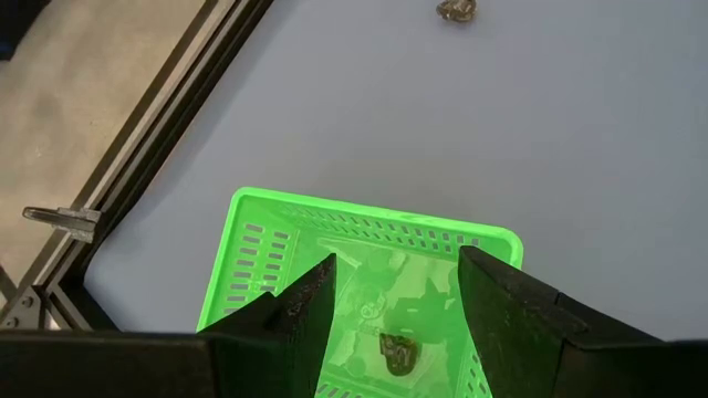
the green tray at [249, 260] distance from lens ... 8.4 in.
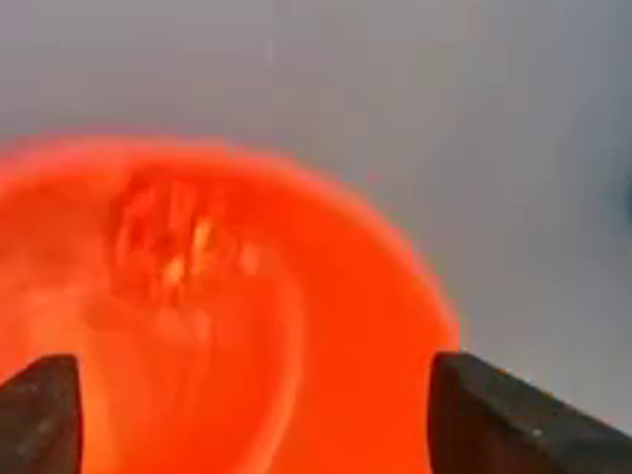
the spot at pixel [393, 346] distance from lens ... 6.6 in.
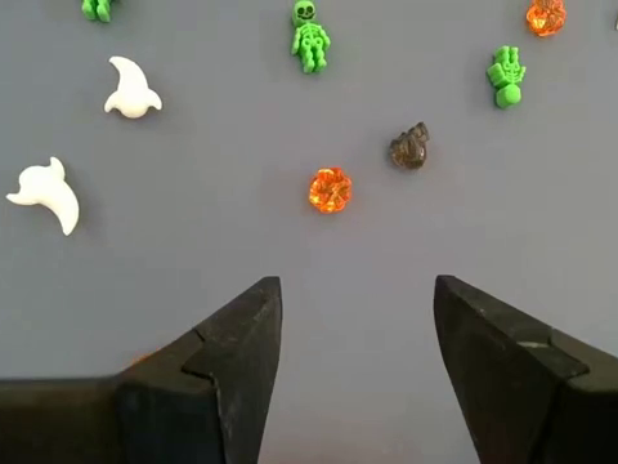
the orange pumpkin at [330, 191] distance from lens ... 8.4 in.
